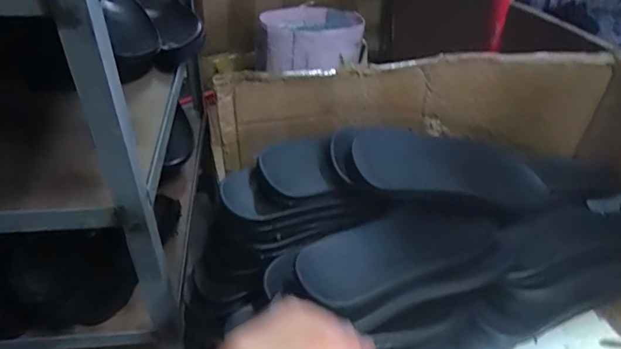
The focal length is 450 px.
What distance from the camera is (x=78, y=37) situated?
14.56 inches

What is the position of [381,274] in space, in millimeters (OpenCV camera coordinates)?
(61, 87, 391)

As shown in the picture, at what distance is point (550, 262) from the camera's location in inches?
18.53

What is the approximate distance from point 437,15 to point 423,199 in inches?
17.53

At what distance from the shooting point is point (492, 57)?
21.84 inches

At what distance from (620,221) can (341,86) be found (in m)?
0.393

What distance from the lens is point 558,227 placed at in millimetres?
556

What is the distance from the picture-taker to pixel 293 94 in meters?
0.530

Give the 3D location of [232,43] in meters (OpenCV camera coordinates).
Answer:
(-0.178, -0.299, 1.032)

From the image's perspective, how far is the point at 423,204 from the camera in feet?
1.554

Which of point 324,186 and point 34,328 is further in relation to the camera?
point 34,328

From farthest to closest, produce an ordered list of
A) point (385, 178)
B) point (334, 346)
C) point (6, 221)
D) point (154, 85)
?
point (154, 85) → point (6, 221) → point (385, 178) → point (334, 346)

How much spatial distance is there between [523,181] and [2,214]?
0.575 m

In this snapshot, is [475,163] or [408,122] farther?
[408,122]

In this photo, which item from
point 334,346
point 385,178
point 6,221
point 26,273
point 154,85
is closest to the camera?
point 334,346

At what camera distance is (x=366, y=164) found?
443 millimetres

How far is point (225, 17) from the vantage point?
0.957 meters

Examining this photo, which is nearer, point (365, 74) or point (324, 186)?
point (324, 186)

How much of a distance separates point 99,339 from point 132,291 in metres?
0.076

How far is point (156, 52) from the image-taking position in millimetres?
761

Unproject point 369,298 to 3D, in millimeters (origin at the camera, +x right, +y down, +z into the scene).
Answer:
(49, 104, 378)

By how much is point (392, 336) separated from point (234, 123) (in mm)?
287

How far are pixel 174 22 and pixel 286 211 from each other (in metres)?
0.669
